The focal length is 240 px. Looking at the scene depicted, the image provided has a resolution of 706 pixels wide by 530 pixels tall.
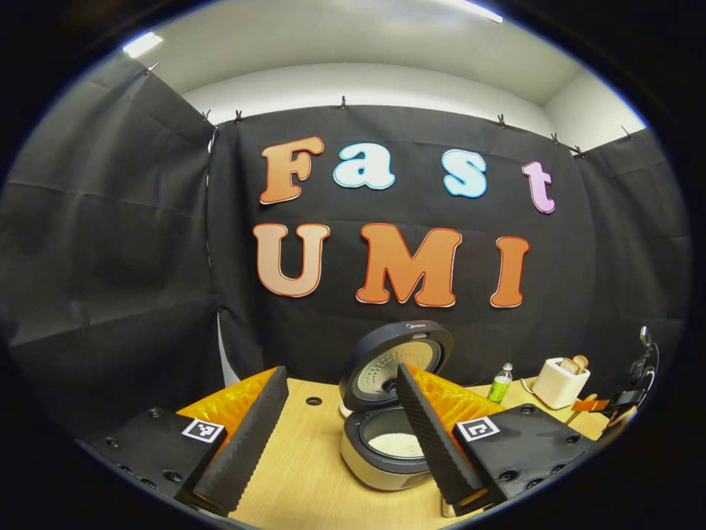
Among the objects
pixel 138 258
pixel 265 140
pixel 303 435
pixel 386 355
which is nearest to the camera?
pixel 386 355

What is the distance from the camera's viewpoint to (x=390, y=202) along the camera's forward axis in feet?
2.797

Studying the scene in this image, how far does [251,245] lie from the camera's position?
38.89 inches

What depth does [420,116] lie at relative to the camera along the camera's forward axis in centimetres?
83.3

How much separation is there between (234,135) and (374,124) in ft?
2.393

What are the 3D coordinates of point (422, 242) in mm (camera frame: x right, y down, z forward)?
(255, -93, 830)

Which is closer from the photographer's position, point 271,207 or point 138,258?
point 138,258

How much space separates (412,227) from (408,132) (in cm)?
48.7

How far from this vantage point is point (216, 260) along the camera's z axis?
98.0 cm

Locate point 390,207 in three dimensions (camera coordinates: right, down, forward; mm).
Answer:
(141, -246, 853)

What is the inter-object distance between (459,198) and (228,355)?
52.28 inches

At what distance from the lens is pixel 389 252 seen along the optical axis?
2.766ft

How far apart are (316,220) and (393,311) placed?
491 millimetres

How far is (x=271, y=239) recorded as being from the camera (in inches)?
36.88

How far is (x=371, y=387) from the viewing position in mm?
429

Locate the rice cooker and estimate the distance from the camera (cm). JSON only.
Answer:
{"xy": [390, 442], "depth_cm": 40.7}

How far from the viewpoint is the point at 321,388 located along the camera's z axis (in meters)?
0.804

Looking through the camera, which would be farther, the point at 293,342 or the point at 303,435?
the point at 293,342
